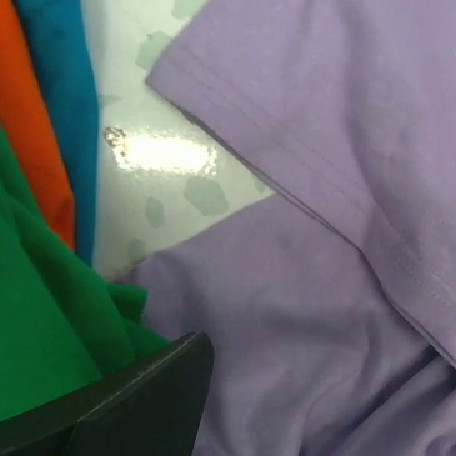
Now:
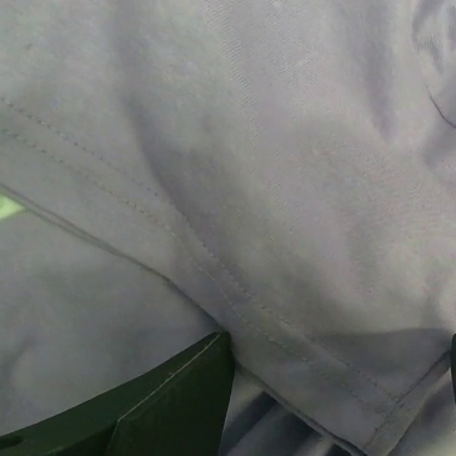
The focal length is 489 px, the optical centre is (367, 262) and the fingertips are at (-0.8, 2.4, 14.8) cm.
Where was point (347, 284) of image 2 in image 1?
out of view
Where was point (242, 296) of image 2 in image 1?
[418, 263]
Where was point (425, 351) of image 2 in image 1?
out of view
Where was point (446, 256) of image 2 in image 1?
out of view
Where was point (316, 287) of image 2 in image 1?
out of view
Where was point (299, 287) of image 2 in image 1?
out of view
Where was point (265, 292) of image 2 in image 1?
[435, 260]
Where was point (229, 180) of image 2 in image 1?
[415, 178]
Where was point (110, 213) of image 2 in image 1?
[330, 199]
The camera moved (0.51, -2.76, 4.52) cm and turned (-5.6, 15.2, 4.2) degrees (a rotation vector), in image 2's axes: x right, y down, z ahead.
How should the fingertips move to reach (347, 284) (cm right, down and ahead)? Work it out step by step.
Same point in image 1: out of view, so can't triangulate
Estimated depth ≈ 15.1 cm
Right of the camera = (x - centre x) × depth / focal length = (347 - 367) × 15.1 / 489 = -0.6 cm
Down from the camera = (y - centre y) × depth / focal length = (284 - 262) × 15.1 / 489 = 0.7 cm
Offset = (right, down, depth) - fingertips = (-0.6, 0.7, 15.1) - (-0.8, 2.4, 14.8) = (0.2, -1.7, 0.3) cm
Would the fingertips close on that exact spot? no
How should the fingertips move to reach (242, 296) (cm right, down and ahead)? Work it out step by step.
Same point in image 1: (418, 263)
Lens distortion: small
Without the rotation = (418, 263) rotated by (5.6, -15.2, -4.2) degrees = (285, 216)
Disparity in y = 216 - 296 = -80 px
Pixels from centre = 216 - 262 = -46 px
Depth = (focal length × move down - pixels from centre × move ahead) / disparity = (489 × (-2.76) - (-46) × 4.52) / (-80) = (-1349.64 - (-207.92)) / (-80) = -1141.72 / (-80) = 14.3 cm
Right of the camera = (x - centre x) × depth / focal length = (242 - 367) × 14.3 / 489 = -3.7 cm
Down from the camera = (y - centre y) × depth / focal length = (296 - 262) × 14.3 / 489 = 1.0 cm
Offset = (right, down, depth) - fingertips = (-3.7, 1.0, 14.3) - (-0.8, 2.4, 14.8) = (-2.9, -1.4, -0.5) cm
Would the fingertips close on that exact spot? maybe
